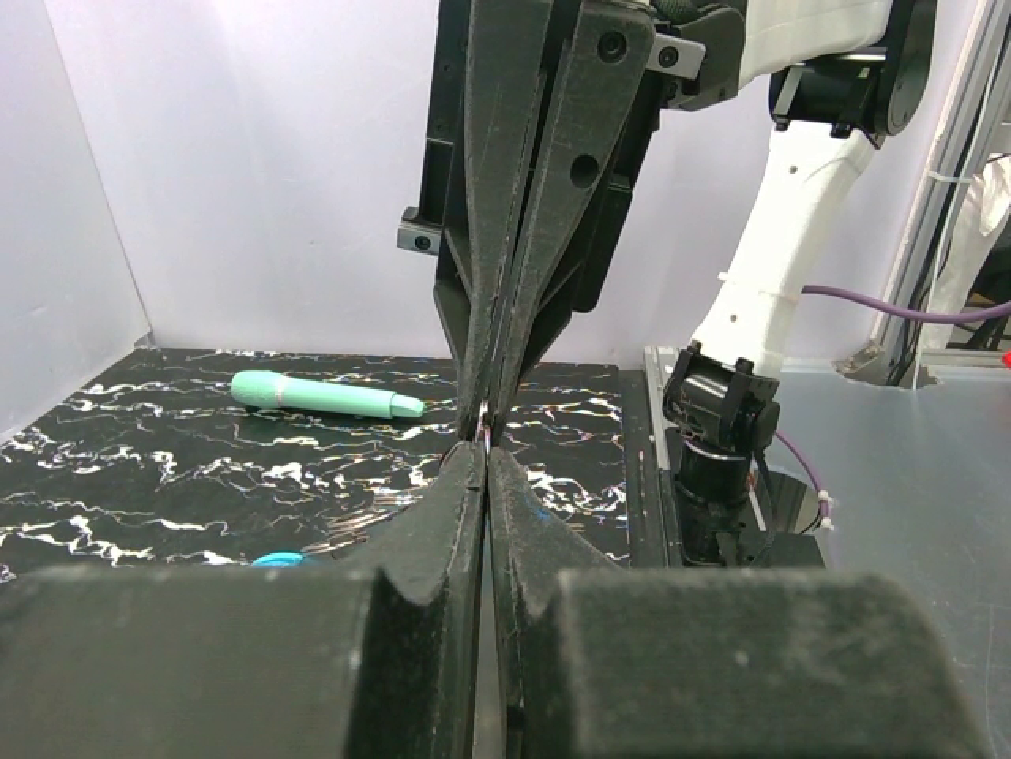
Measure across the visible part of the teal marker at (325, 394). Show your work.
Actual span ≈ 23.3 cm
Endpoints: (231, 386), (423, 403)
Span in pixels = √((423 - 231)² + (403 - 386)²) = 193 px
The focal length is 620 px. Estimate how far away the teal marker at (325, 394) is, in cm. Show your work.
Distance from the camera = focal length · actual span / span in pixels = 620 · 23.3 / 193 = 74.8 cm
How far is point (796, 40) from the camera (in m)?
0.363
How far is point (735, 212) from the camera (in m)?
0.740
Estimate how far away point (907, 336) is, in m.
0.743
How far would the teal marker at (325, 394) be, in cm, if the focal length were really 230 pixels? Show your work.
Distance from the camera = focal length · actual span / span in pixels = 230 · 23.3 / 193 = 27.8 cm
